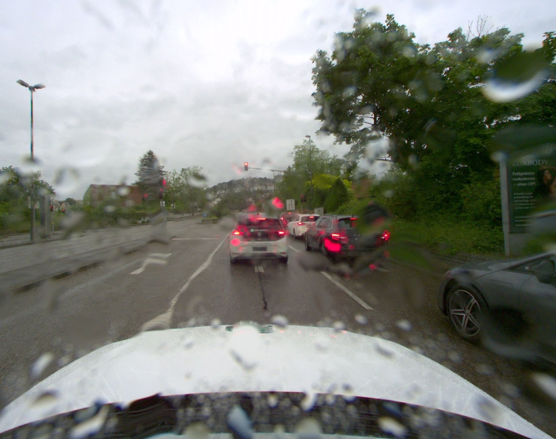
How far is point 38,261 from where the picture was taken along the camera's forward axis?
30.3 feet

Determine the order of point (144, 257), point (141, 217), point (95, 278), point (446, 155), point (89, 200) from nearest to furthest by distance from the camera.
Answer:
point (95, 278)
point (144, 257)
point (446, 155)
point (141, 217)
point (89, 200)

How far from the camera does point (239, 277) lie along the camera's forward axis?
832cm

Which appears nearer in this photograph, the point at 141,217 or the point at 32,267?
the point at 32,267

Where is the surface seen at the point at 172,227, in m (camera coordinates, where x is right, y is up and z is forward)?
(-11.73, -0.85, 31.10)

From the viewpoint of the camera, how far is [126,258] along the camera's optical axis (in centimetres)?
972

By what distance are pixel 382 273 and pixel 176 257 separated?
21.8 ft

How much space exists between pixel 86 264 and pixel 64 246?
8271 mm

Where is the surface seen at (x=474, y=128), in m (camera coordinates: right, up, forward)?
(6.25, 2.91, 10.19)

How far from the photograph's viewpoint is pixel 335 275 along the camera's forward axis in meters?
7.69

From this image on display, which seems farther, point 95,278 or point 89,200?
point 89,200

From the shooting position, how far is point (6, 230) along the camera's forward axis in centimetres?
3182

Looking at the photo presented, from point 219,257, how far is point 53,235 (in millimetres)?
19994

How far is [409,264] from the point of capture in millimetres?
9193

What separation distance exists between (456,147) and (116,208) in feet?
143

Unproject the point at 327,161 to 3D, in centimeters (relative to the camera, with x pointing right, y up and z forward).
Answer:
(970, 1173, 6055)

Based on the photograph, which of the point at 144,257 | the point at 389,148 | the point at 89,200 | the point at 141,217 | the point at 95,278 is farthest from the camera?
the point at 89,200

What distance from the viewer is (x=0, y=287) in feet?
17.0

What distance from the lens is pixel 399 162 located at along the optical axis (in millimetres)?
15016

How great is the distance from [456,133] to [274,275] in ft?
26.1

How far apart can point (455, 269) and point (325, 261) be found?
538cm

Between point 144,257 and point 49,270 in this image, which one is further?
point 144,257

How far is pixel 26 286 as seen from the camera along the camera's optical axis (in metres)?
5.44
